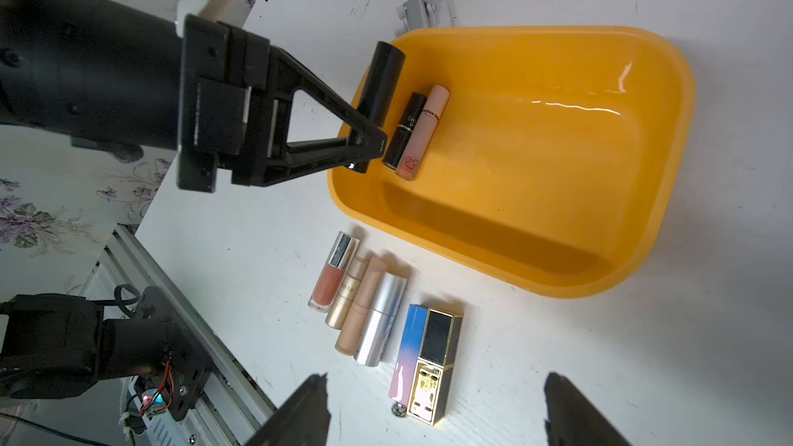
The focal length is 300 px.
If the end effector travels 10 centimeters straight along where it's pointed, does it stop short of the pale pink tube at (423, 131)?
yep
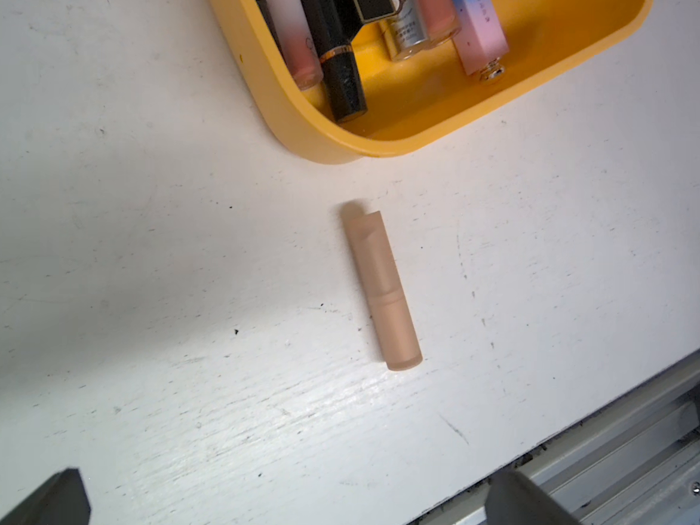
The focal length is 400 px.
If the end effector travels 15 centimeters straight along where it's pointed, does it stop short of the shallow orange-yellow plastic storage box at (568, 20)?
yep
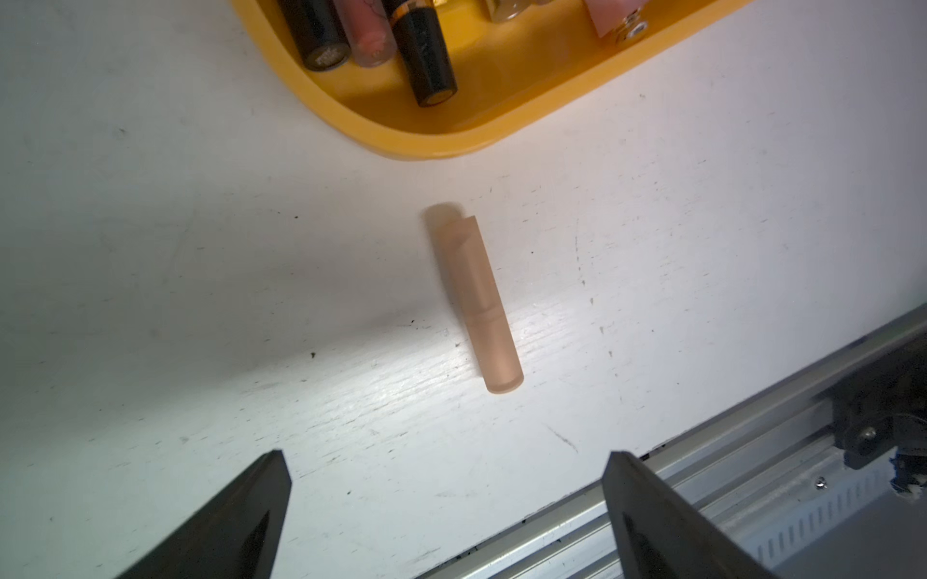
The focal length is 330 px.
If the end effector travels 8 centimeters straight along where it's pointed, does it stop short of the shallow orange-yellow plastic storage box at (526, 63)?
yep
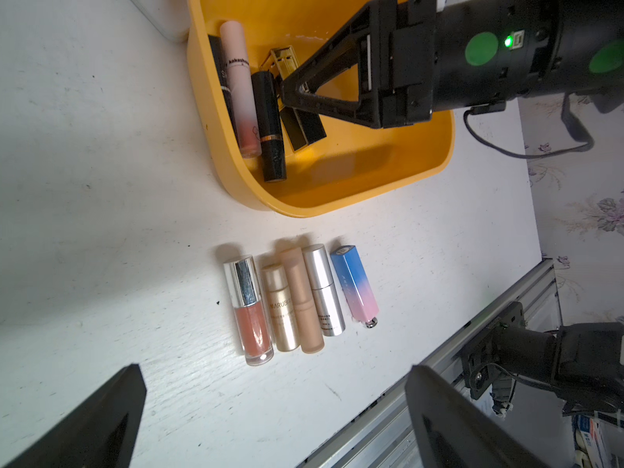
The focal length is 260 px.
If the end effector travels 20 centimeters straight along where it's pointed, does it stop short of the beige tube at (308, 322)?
nope
